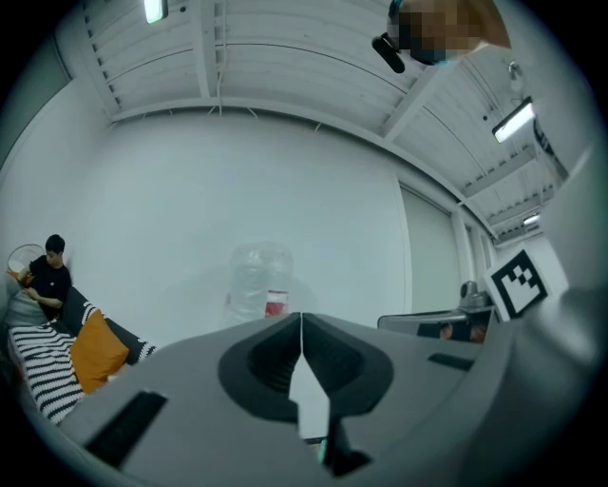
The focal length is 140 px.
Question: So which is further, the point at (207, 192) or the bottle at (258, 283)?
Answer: The point at (207, 192) is more distant.

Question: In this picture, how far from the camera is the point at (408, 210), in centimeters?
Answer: The camera is 144.7 centimeters from the point at (408, 210).

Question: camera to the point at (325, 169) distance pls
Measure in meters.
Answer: Roughly 1.100 meters from the viewpoint.

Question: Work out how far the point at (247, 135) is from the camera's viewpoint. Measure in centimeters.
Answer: Around 106.0 centimeters.

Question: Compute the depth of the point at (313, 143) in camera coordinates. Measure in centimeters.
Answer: It's roughly 118.6 centimeters from the lens.

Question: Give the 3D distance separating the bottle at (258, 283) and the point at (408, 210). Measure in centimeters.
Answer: They're about 178.8 centimeters apart.

